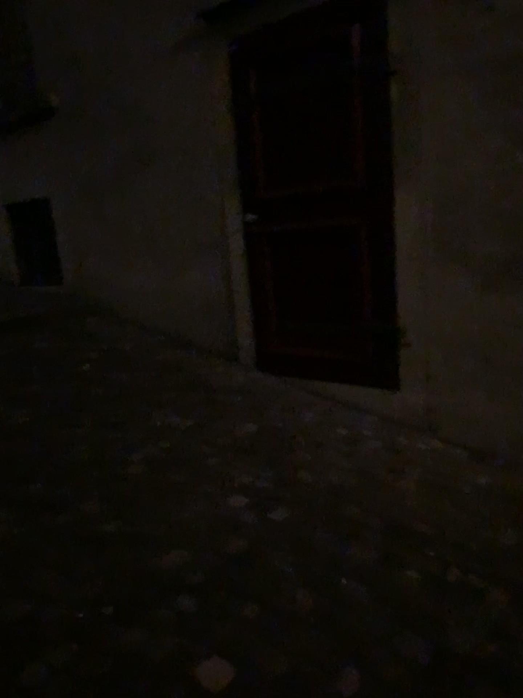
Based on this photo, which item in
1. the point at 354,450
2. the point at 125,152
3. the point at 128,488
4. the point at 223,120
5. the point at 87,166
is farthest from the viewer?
the point at 87,166

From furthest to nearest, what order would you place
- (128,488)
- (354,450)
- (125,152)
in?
(125,152) → (354,450) → (128,488)

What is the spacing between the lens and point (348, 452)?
2762mm

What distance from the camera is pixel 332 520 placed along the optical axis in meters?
2.24

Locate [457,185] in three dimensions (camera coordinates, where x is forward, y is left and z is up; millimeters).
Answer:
(2607, -906, 715)

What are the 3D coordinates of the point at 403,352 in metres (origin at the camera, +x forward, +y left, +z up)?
(2.96, -0.74, -0.05)

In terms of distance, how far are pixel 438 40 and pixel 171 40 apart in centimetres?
178

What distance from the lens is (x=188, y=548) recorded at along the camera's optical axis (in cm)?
198

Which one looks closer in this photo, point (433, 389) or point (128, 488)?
point (128, 488)

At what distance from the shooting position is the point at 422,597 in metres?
1.88

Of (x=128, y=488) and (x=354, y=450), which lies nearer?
(x=128, y=488)

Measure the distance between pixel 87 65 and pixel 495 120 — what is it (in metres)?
3.03

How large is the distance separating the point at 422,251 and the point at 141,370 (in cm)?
183

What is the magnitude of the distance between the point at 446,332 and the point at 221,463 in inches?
49.8

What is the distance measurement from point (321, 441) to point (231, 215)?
1.52m

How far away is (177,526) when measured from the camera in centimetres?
209

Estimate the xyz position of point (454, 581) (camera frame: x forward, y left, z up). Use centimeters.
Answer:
(198, -68, -83)

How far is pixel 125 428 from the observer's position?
9.25 feet

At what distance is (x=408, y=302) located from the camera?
289cm

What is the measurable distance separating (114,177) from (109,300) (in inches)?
37.9

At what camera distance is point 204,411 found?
307 cm

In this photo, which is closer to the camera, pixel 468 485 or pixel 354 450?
pixel 468 485

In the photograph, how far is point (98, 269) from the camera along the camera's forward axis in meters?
4.58
